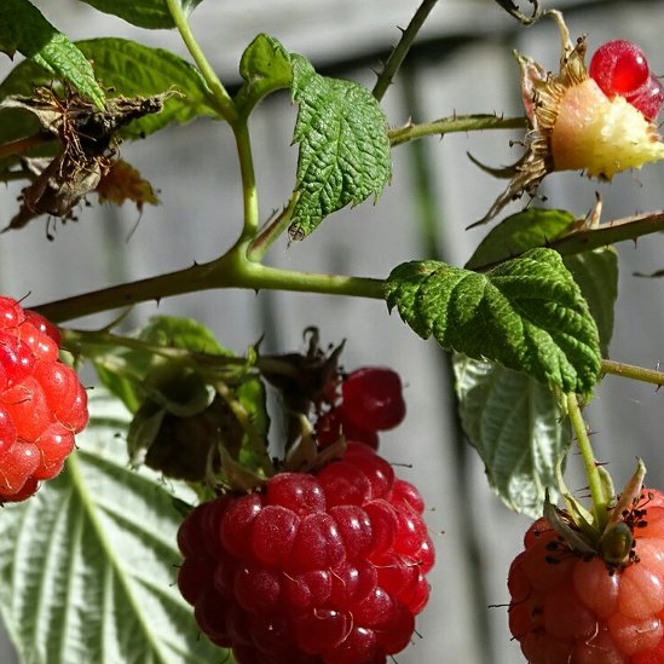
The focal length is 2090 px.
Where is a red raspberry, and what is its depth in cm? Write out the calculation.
Location: (310, 572)
Endpoints: (188, 601), (428, 538)
Size in pixels = sqrt((428 - 188)^2 + (601 - 538)^2) = 248 px
Physical size ≈ 2.2 cm
Depth = focal length * physical size / size in pixels = 2090 * 2.2 / 248 = 18.5 cm
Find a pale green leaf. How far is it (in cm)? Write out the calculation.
Location: (504, 316)
Endpoints: (388, 279), (599, 345)
Size in pixels = sqrt((599 - 388)^2 + (345 - 279)^2) = 221 px
Physical size ≈ 1.7 cm
Depth = focal length * physical size / size in pixels = 2090 * 1.7 / 221 = 16.1 cm
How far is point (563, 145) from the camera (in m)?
0.184
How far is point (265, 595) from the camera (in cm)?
18.4
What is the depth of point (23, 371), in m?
0.168
